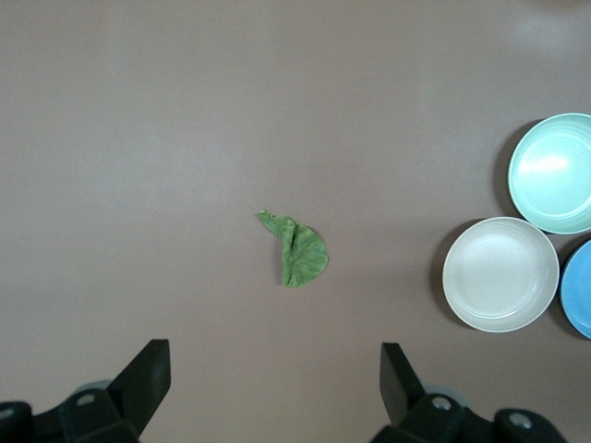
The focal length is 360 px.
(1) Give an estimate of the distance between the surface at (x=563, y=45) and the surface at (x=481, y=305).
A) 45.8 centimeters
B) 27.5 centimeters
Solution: A
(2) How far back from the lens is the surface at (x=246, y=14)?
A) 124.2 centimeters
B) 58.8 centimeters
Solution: B
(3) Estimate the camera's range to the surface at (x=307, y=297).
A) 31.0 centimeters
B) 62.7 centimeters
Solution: B
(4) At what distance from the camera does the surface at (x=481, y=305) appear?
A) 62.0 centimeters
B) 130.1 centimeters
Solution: A
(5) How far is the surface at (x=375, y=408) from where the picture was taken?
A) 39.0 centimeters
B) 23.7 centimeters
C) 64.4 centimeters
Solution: C
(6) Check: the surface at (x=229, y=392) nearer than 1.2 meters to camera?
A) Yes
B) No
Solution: A
